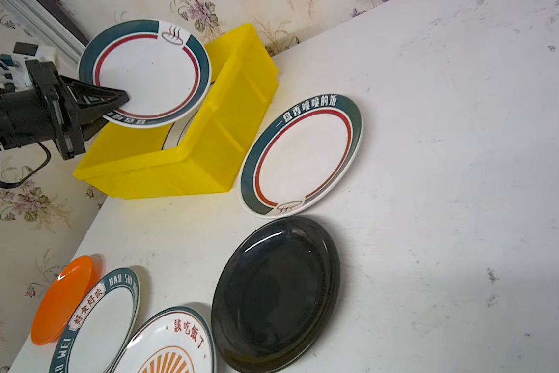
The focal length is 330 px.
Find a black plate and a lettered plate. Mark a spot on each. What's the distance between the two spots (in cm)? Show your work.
Black plate: pixel (279, 281), depth ≈ 34.0 cm
Lettered plate: pixel (298, 160), depth ≈ 41.9 cm
Difference in the image plane ≈ 13.1 cm
Depth difference = 41.9 - 34.0 = 7.9 cm
Total distance = √(difference in the image plane² + depth difference²) = √(13.1² + 7.9²) = 15.3 cm
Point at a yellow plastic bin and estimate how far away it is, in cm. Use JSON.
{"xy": [128, 166], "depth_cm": 49.2}
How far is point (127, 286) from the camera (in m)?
0.484
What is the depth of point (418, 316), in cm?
25.1
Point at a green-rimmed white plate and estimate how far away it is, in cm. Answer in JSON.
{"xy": [89, 347], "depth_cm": 46.7}
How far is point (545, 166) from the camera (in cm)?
25.5
